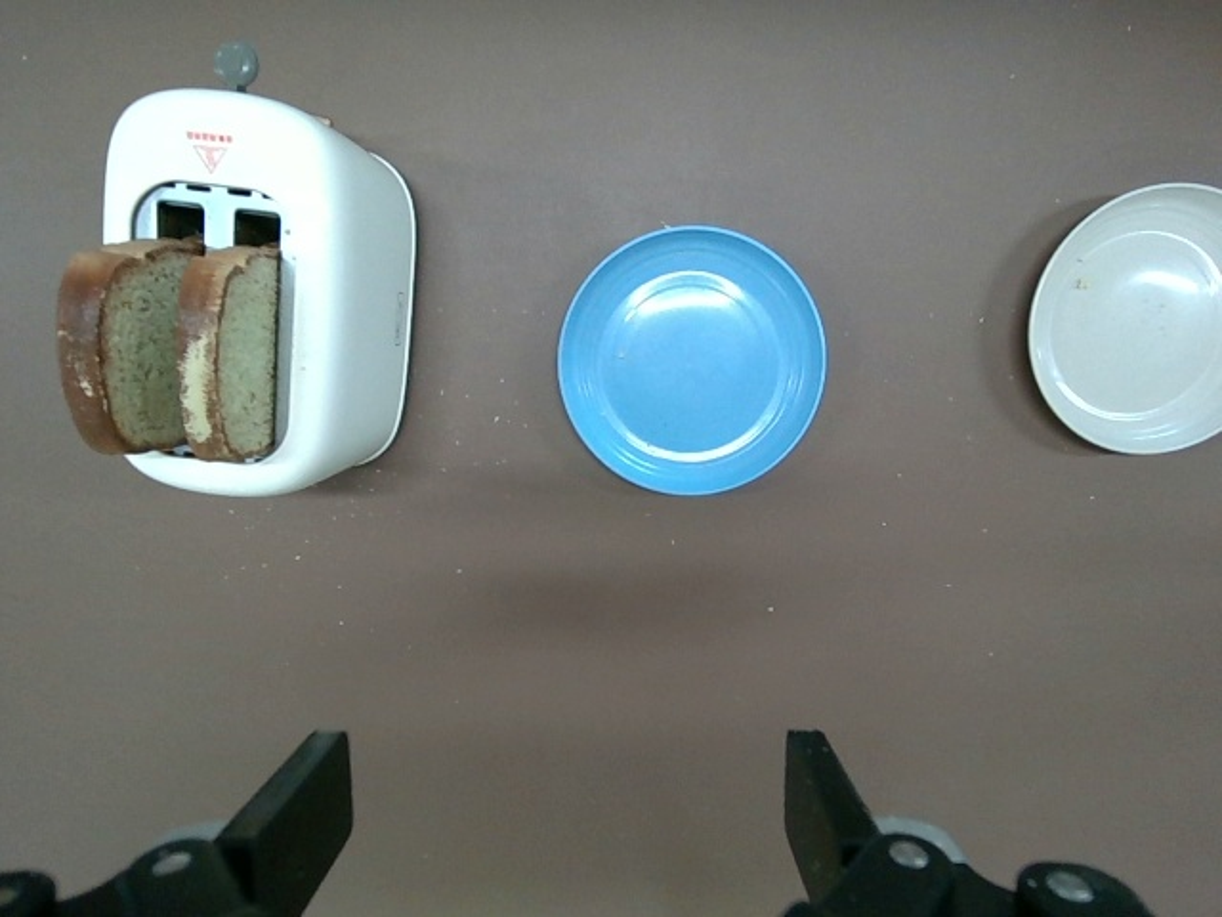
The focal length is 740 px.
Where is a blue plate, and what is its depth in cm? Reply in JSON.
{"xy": [694, 348], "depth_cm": 56.2}
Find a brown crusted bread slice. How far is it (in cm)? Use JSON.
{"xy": [117, 323], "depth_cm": 34.4}
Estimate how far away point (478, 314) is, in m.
0.562
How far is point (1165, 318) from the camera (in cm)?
55.7
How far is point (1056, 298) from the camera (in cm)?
55.3
